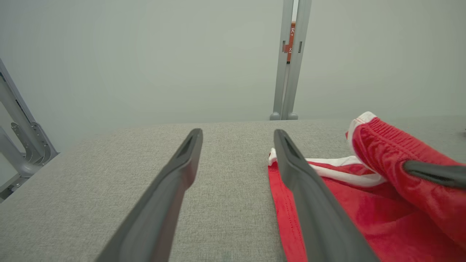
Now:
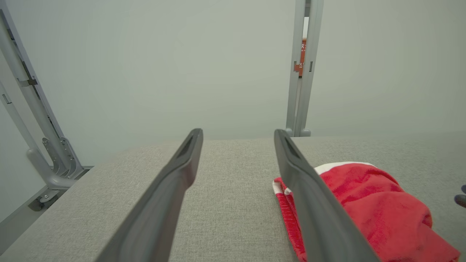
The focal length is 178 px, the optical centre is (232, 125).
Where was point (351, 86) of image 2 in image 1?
[340, 70]
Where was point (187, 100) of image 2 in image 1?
[169, 82]
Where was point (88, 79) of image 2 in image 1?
[57, 57]
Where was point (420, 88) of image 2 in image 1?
[407, 74]
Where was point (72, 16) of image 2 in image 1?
out of view
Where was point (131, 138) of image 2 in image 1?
[109, 122]
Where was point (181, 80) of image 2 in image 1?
[162, 59]
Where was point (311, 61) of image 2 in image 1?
[301, 41]
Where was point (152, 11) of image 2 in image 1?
out of view
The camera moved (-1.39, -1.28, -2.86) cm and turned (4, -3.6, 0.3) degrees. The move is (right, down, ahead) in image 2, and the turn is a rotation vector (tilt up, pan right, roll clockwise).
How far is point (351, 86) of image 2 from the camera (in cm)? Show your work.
In image 1: (340, 70)
Lens distortion: small
With the camera's turn undone = (340, 70) rotated by (-4, 3.6, -0.3) degrees = (353, 81)
Parallax in y = 81 - 86 = -5 px, too small to triangulate
Depth by eye ≈ 63.2 cm
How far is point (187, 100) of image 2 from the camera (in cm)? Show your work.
In image 1: (169, 82)
Lens distortion: small
With the camera's turn undone = (169, 82) rotated by (-4, 3.6, -0.3) degrees = (182, 96)
Parallax in x = 182 - 187 = -5 px, too small to triangulate
Depth by eye ≈ 68.8 cm
